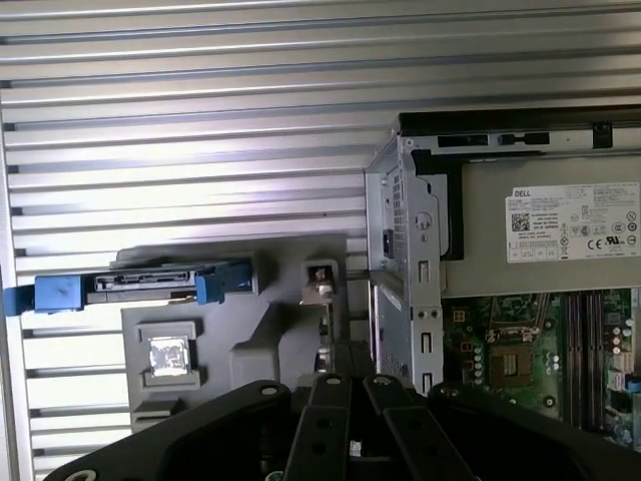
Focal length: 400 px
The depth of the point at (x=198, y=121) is 372 millimetres.
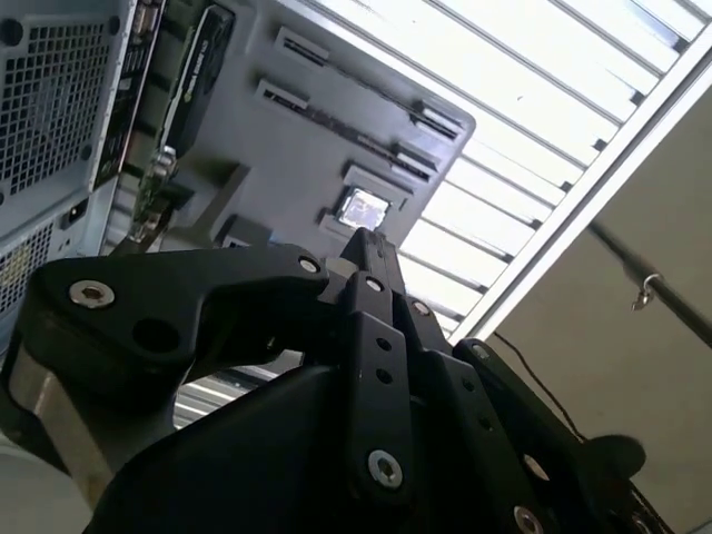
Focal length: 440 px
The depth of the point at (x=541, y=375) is 1589 millimetres.
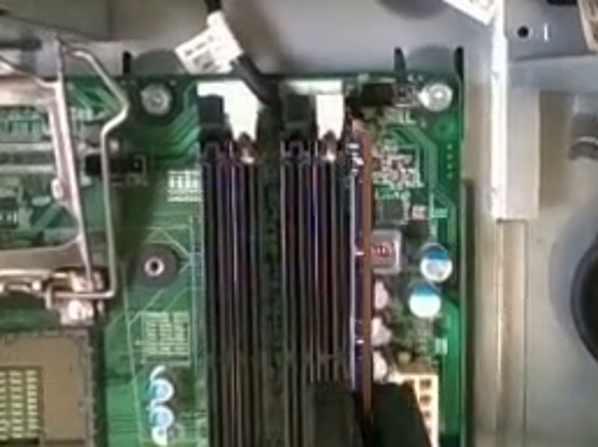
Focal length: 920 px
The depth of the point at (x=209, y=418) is 241 millimetres.
